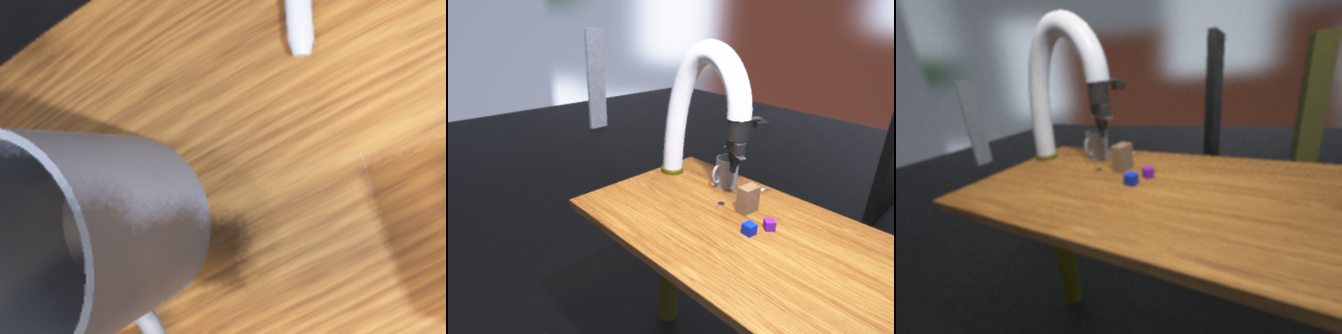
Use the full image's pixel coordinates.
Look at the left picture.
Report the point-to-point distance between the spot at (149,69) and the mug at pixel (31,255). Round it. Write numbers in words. Ten centimetres.
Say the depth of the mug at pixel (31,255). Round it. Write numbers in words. Twenty-six centimetres.
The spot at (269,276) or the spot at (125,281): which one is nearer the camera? The spot at (125,281).
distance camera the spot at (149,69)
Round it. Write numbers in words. Twenty-eight centimetres.
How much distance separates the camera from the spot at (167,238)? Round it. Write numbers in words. Twenty-two centimetres.
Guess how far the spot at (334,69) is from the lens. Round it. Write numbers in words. Twenty-five centimetres.
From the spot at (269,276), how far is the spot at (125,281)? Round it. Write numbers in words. Nine centimetres.
